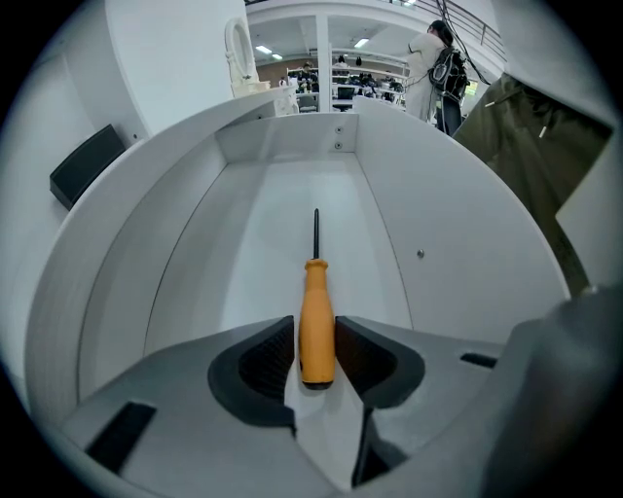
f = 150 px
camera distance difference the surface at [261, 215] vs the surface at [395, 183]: 56 mm
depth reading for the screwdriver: 108 mm
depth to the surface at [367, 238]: 158 mm
